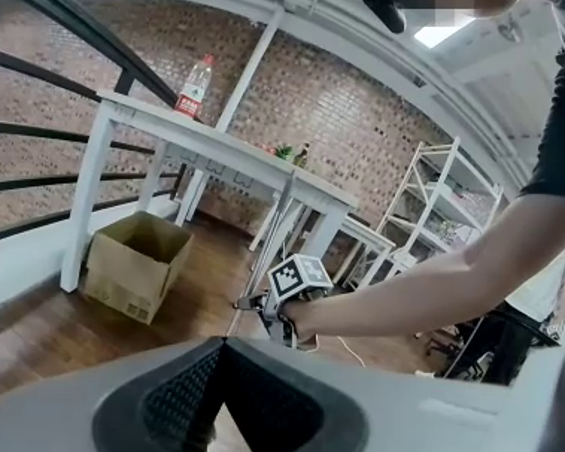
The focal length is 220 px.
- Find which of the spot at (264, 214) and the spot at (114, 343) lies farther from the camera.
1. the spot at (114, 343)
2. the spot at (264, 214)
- 2. the spot at (264, 214)
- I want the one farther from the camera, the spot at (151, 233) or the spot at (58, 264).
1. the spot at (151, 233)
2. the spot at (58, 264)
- 1. the spot at (151, 233)
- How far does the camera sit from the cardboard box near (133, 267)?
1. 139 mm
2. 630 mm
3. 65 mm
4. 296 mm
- 2. 630 mm
